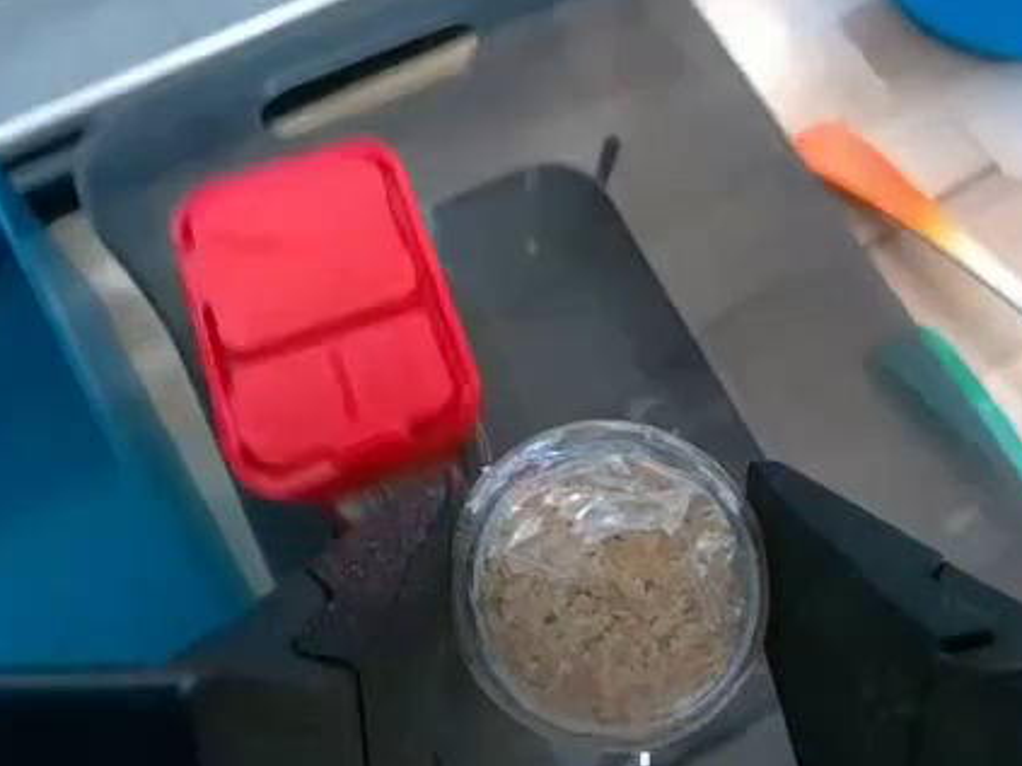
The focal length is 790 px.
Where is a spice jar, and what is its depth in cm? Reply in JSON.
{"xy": [612, 578], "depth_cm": 8.6}
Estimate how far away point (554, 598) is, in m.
0.087
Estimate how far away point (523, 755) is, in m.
0.198
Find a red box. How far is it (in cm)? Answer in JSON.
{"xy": [327, 349], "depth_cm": 14.1}
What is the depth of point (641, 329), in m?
0.238
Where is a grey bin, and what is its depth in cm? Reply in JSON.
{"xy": [709, 187], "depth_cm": 25.4}
